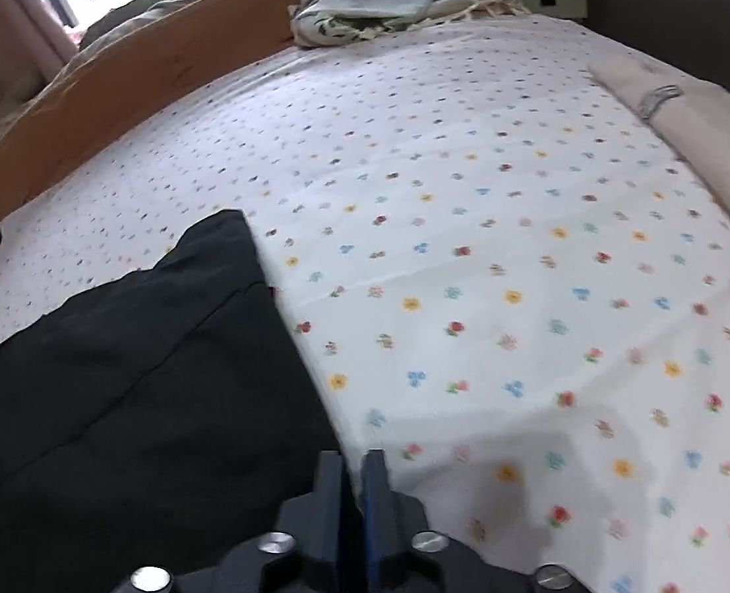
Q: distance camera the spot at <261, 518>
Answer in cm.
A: Around 12.0 centimetres.
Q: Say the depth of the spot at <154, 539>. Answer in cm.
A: The camera is 11.4 centimetres from the spot at <154, 539>.
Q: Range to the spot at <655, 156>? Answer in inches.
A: Approximately 8.4 inches.
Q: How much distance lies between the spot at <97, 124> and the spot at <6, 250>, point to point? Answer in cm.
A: Somewhere around 26.2 centimetres.
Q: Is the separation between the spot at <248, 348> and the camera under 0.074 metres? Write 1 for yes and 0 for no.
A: 0
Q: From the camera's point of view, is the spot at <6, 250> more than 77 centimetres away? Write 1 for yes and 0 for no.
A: 0
